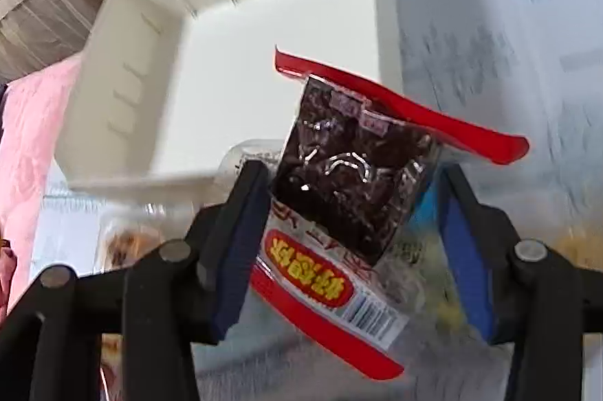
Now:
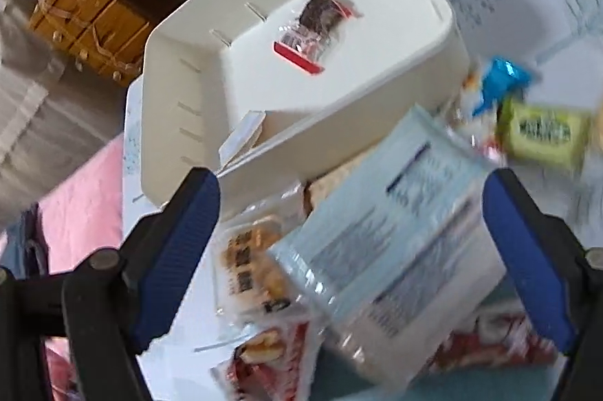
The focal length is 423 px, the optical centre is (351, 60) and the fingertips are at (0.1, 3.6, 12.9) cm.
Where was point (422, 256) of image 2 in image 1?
[254, 358]
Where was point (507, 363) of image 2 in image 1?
out of view
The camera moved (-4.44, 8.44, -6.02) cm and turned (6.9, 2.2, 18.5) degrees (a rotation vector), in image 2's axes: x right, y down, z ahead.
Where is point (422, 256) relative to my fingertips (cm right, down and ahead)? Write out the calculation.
Match in image 1: (254, 358)
Lens distortion: too large to triangulate
Depth: about 22.6 cm
Right of the camera: about 4.1 cm
Down from the camera: about 11.4 cm
Offset = (right, down, depth) - fingertips = (4.1, 11.4, 22.6) - (0.1, 3.6, 12.9) = (4.0, 7.8, 9.7) cm
Would closing now pinch that exact spot? no
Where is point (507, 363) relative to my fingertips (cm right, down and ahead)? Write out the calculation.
Match in image 1: out of view, so can't triangulate
Depth: about 19.8 cm
Right of the camera: about 9.6 cm
Down from the camera: about 18.7 cm
Offset = (right, down, depth) - fingertips = (9.6, 18.7, 19.8) - (0.1, 3.6, 12.9) = (9.5, 15.1, 6.9) cm
Would closing now pinch that exact spot? no
